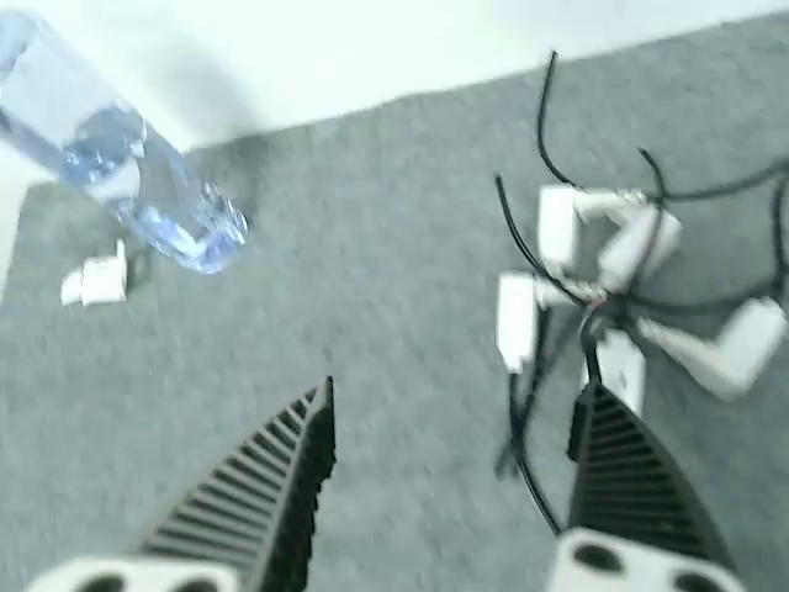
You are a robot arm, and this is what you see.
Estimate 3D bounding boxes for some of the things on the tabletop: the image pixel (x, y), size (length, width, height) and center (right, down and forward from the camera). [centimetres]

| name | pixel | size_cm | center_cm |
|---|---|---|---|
| white connector with black cable | [522, 326] | [14.3, 3.4, 3.3] | [7.6, 5.9, 32.6] |
| small white plastic part | [517, 313] | [5.5, 2.2, 3.3] | [7.6, 1.8, 34.2] |
| small white plastic part | [559, 228] | [5.1, 2.4, 3.3] | [10.5, -3.9, 35.8] |
| small white plastic part | [589, 204] | [4.0, 1.4, 3.2] | [13.6, -5.3, 35.6] |

